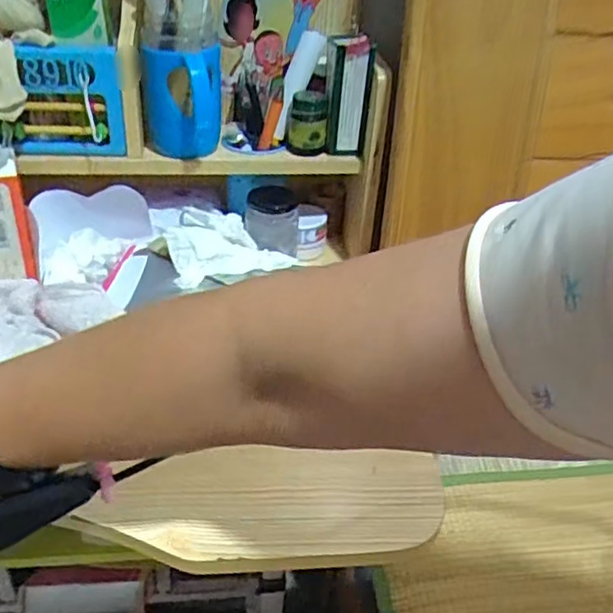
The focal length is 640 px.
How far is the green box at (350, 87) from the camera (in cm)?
60.1
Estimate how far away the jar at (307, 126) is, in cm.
61.9
